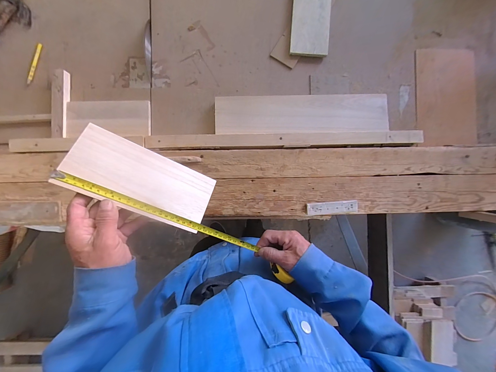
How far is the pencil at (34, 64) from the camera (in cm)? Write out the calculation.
Edges: (40, 43), (27, 85)
True size across the view ≈ 11.9 cm
Size in pixels = √((40 - 27)² + (85 - 43)²) = 44 px
Focal length ≈ 210 px
Depth = focal length × true size / size in pixels = 210 × 11.9 / 44 = 56.8 cm
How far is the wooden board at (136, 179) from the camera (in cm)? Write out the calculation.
Edges: (71, 146), (209, 199)
True size across the view ≈ 23.9 cm
Size in pixels = √((209 - 71)² + (199 - 146)²) = 148 px
Depth = focal length × true size / size in pixels = 210 × 23.9 / 148 = 33.9 cm
